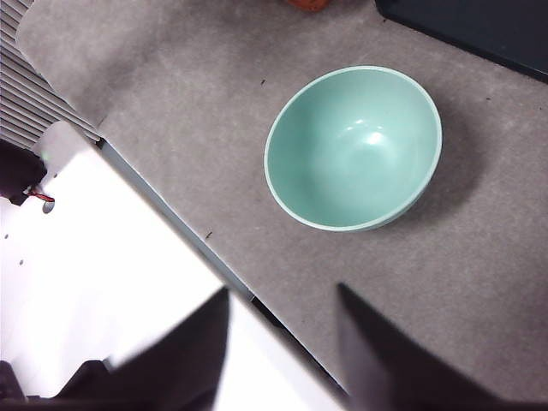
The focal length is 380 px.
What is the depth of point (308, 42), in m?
0.37
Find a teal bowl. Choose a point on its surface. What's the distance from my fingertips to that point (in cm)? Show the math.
Where the fingertips would meet: pixel (283, 297), depth ≈ 12.3 cm
Teal bowl: pixel (353, 150), depth ≈ 31.1 cm
Forward = object depth - fingertip depth = 31.1 - 12.3 = 18.8 cm
Right of the fingertips ≈ 5.7 cm
Down from the fingertips ≈ -7.3 cm
Distance = √(forward² + right² + down²) = √(18.8² + 5.7² + (-7.3)²) = 21.0 cm
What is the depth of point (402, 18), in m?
0.33
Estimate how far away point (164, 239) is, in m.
0.37
